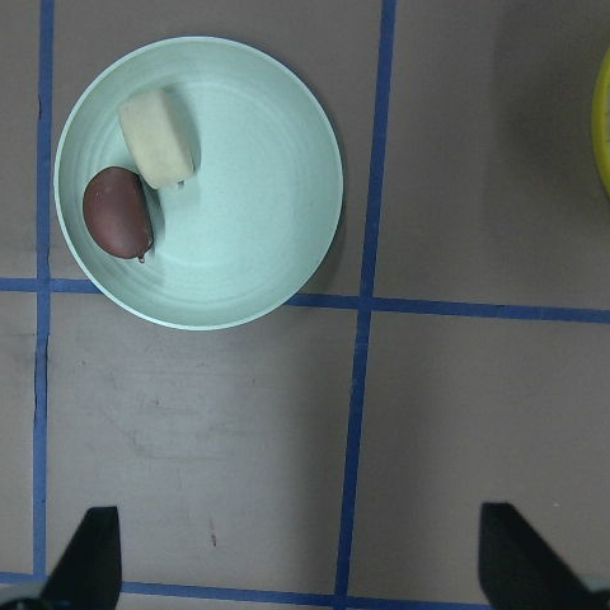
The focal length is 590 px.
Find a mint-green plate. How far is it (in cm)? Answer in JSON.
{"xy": [242, 235], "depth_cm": 43.2}
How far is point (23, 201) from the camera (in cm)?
43.6
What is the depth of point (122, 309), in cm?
44.4
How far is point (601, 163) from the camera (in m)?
0.410
